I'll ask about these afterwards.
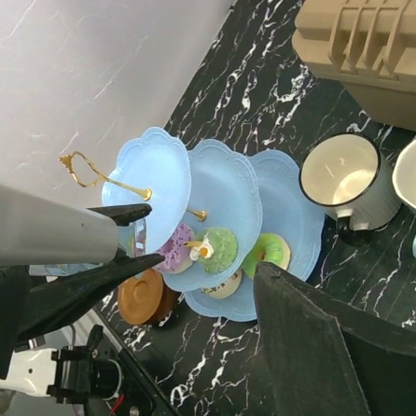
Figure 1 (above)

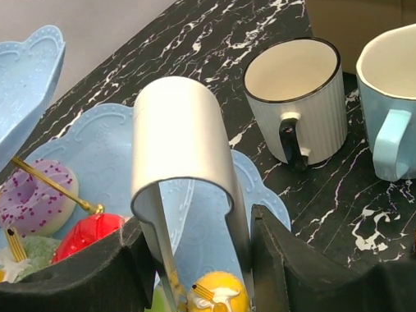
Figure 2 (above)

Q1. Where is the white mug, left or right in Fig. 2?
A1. right

